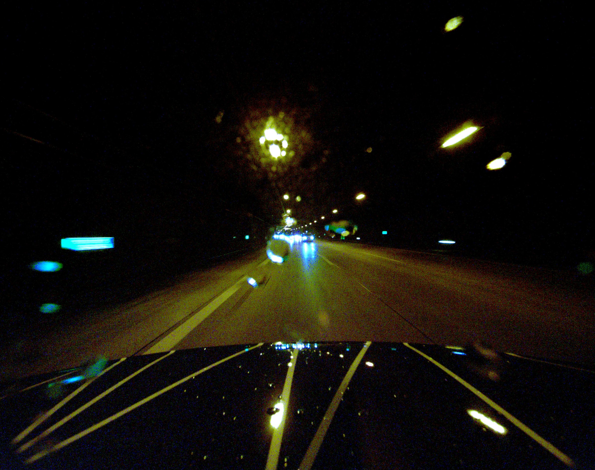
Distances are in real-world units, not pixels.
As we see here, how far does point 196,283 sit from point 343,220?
38.1m

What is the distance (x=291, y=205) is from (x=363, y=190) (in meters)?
10.1

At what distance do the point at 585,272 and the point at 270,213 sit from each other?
30.6m

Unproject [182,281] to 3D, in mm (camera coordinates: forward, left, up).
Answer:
(8139, 4515, -1724)

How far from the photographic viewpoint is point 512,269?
8.18 metres

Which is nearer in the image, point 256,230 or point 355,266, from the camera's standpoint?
point 355,266

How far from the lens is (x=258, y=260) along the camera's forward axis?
14100mm

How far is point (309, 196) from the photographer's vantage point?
1873cm

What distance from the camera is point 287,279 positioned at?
26.1ft

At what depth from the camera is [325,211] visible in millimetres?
31760

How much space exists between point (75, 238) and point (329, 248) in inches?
781

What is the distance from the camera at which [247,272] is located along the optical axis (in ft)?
32.0

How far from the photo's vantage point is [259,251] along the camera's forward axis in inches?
872

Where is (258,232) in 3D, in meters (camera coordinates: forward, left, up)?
(31.32, 6.05, 0.78)

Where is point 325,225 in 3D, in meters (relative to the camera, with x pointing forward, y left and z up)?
(63.96, -8.26, 3.78)

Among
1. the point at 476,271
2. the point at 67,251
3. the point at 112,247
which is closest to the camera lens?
the point at 67,251

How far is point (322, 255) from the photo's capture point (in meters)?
15.6

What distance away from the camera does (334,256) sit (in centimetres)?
1512

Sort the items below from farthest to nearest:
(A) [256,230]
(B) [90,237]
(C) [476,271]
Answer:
(A) [256,230] → (C) [476,271] → (B) [90,237]

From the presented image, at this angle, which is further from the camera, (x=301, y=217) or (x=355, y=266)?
(x=301, y=217)

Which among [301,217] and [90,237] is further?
[301,217]

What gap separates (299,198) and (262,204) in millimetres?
5697

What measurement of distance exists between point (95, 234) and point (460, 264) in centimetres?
1384
